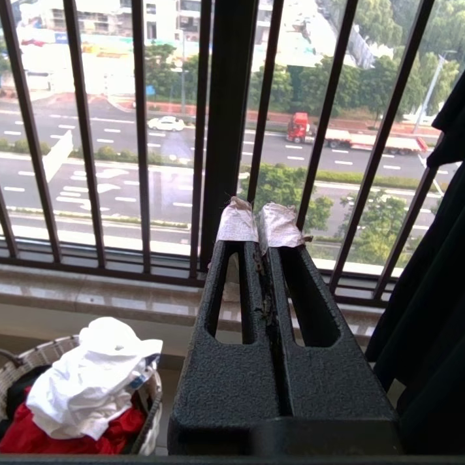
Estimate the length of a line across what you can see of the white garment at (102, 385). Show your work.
Real size ~ 16.4 cm
Edges: (65, 352), (127, 408)
Size in the image = sqrt((127 - 65)**2 + (408 - 352)**2) = 84 px
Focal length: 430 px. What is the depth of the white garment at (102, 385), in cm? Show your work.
Distance = focal length * real size / size in the image = 430 * 16.4 / 84 = 84.0 cm
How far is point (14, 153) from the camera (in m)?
1.047
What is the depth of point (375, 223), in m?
1.027
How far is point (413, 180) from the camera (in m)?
0.936
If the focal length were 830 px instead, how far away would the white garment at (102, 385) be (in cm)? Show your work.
Distance = focal length * real size / size in the image = 830 * 16.4 / 84 = 162.0 cm
